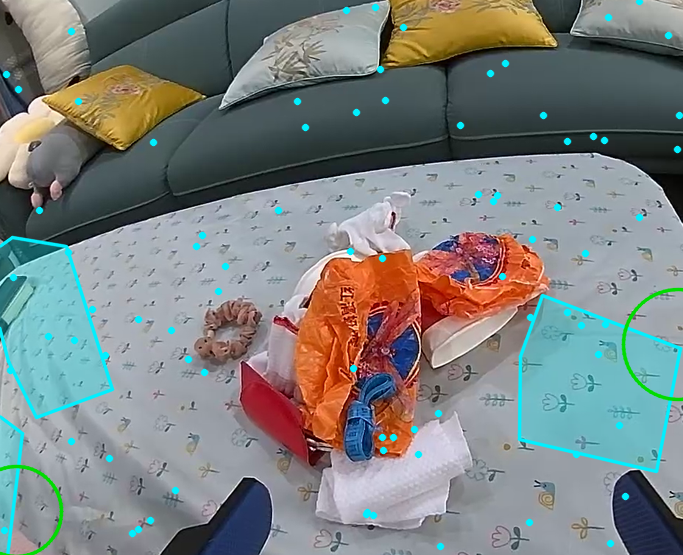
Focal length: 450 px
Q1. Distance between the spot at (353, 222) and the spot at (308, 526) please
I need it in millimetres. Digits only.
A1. 308

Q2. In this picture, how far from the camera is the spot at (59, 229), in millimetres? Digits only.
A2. 1227

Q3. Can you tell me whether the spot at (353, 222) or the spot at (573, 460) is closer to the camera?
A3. spot at (573, 460)

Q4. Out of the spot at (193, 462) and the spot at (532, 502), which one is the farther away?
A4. spot at (193, 462)

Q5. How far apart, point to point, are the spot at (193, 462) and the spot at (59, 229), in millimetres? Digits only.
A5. 1206

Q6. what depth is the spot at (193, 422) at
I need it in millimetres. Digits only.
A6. 385

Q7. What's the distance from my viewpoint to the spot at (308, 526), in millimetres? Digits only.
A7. 284

